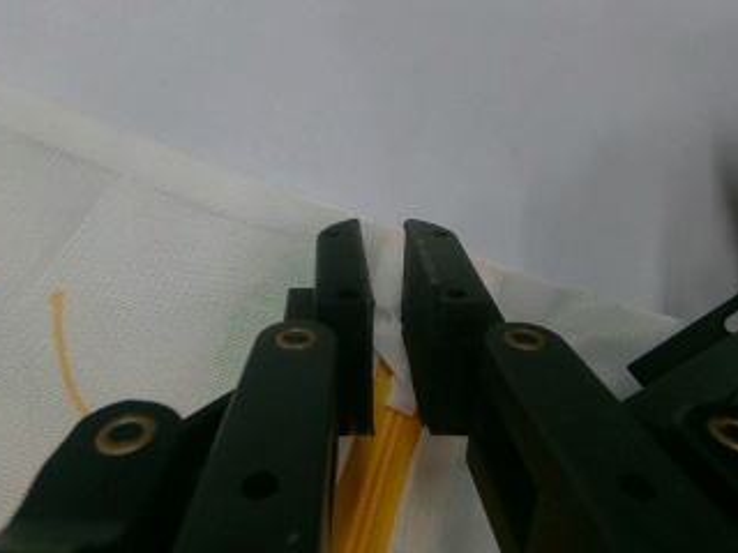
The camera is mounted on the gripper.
depth at the surface at (515, 376) (centimeters):
7
the surface at (653, 183) vs the surface at (506, 510) nearer:
surface at (506, 510)
direct distance the surface at (61, 77)–the surface at (291, 88) (centimeters):
6
